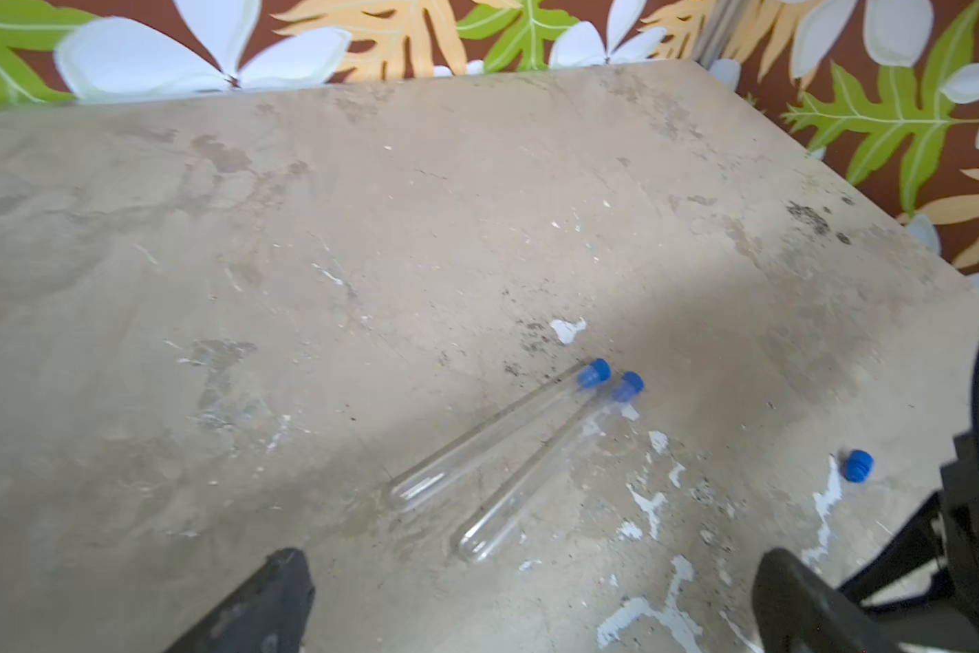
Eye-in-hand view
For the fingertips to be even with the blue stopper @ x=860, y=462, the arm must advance 19.2 centimetres.
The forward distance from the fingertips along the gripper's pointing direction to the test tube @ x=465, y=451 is 14.8 centimetres.
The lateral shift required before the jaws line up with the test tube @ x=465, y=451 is 4.0 centimetres left.
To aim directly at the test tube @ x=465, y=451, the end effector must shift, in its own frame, down.
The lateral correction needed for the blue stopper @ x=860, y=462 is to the right.
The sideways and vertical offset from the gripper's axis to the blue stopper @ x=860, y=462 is 23.7 centimetres right and 15.3 centimetres down.
